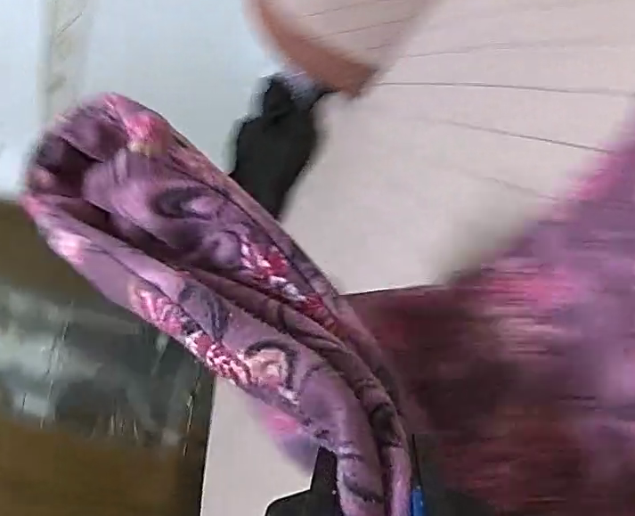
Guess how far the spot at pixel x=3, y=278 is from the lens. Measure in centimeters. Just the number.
139.9
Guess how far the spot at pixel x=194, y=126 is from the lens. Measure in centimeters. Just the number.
128.8
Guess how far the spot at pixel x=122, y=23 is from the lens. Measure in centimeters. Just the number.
103.2
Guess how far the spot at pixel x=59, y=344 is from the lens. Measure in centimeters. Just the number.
138.6
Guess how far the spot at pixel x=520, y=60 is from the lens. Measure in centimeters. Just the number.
38.3
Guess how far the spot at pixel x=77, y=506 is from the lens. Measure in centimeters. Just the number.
121.6
